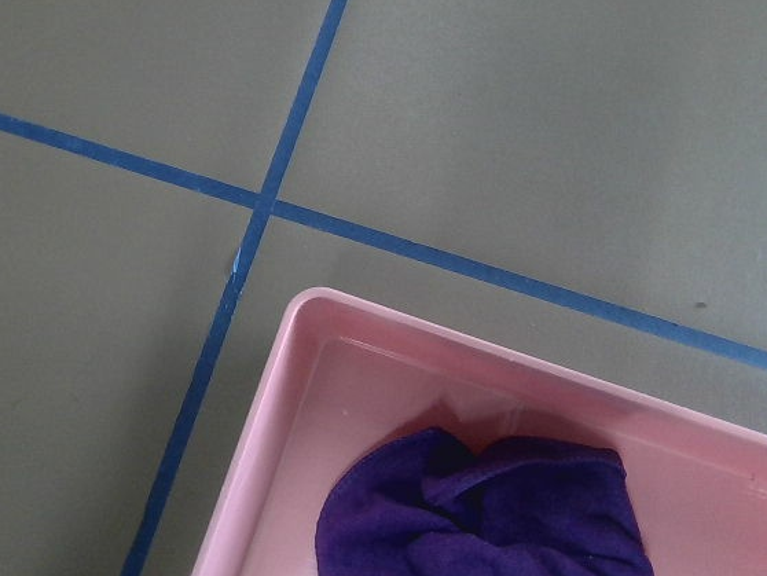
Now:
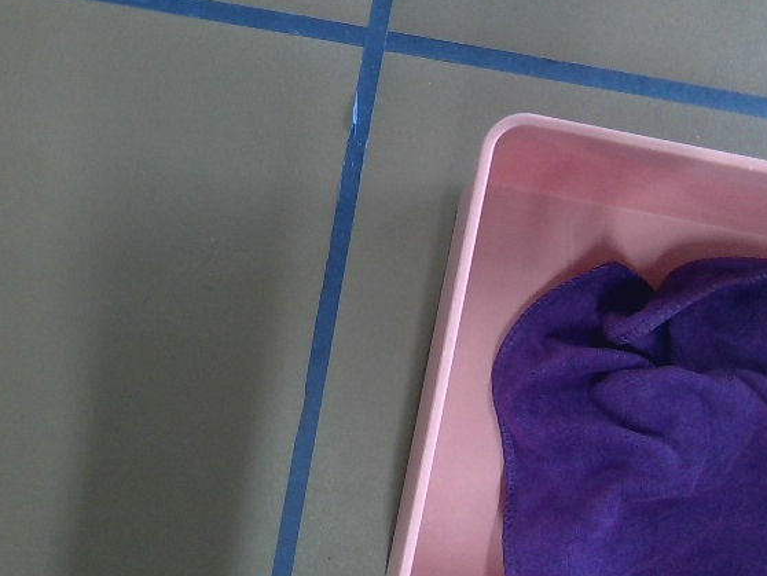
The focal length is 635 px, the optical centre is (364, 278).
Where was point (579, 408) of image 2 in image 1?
[388, 565]
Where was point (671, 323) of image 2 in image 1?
[484, 492]
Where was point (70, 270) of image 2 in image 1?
out of view
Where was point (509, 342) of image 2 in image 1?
[338, 491]
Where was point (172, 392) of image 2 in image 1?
[20, 494]
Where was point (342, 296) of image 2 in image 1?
[196, 424]
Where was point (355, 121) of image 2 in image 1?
[235, 270]
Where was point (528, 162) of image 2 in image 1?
[355, 328]
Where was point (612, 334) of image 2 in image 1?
[426, 495]
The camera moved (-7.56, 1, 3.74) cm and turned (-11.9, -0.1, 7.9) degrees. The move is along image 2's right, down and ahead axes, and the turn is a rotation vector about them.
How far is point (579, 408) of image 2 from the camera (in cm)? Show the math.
In image 1: (388, 565)
Lens distortion: small
Corrected for the turn = (388, 565) rotated by (11.9, 0.1, -7.9) degrees = (415, 413)
Shift in x = 415 - 579 = -164 px
Pixels from centre = 415 - 364 = 51 px
Depth = (focal length × move right - pixels from centre × move ahead) / shift = (635 × (-7.56) - 51 × 3.74) / (-164) = (-4800.6 - 190.74) / (-164) = -4991.34 / (-164) = 30.4 cm
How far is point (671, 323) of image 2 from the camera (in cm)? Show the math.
In image 1: (484, 492)
Lens distortion: small
Corrected for the turn = (484, 492) rotated by (11.9, 0.1, -7.9) degrees = (498, 336)
Shift in x = 498 - 671 = -173 px
Pixels from centre = 498 - 364 = 134 px
Depth = (focal length × move right - pixels from centre × move ahead) / shift = (635 × (-7.56) - 134 × 3.74) / (-173) = (-4800.6 - 501.16) / (-173) = -5301.76 / (-173) = 30.6 cm
